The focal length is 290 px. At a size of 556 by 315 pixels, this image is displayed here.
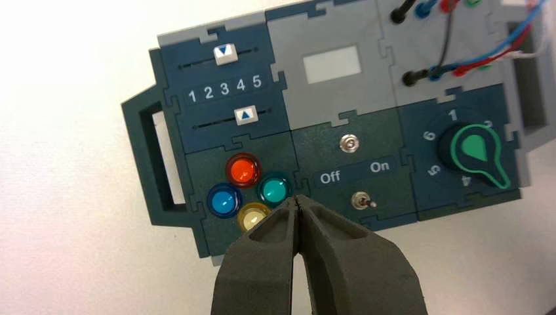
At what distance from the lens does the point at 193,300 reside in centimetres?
36.4

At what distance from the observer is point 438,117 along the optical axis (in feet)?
0.850

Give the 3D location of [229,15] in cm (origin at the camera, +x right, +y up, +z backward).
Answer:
(-5.7, 17.1, -33.7)

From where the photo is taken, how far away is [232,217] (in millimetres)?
266

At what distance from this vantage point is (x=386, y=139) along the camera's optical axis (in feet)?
0.856

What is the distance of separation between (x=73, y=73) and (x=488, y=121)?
455mm

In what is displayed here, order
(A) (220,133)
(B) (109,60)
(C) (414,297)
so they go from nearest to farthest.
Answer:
(C) (414,297) < (A) (220,133) < (B) (109,60)

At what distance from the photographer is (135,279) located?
0.362m

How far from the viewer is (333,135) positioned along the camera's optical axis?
0.855 ft

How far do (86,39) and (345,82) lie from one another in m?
0.314

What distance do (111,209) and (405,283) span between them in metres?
0.374

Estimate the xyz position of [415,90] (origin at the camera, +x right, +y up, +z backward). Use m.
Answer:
(0.126, 0.063, -0.257)

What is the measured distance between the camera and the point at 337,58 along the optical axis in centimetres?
25.6

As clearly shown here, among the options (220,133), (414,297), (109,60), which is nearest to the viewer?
(414,297)

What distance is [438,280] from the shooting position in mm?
360

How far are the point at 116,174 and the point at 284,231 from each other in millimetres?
326

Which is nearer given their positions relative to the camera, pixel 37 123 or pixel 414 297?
pixel 414 297

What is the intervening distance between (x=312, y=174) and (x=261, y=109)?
0.076 metres

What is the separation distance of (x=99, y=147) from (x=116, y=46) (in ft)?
0.410

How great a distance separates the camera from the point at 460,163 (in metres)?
0.241

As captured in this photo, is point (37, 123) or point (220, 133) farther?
point (37, 123)

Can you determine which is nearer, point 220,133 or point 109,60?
point 220,133

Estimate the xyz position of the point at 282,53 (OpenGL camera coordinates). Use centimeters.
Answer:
(0.5, 9.5, -25.6)
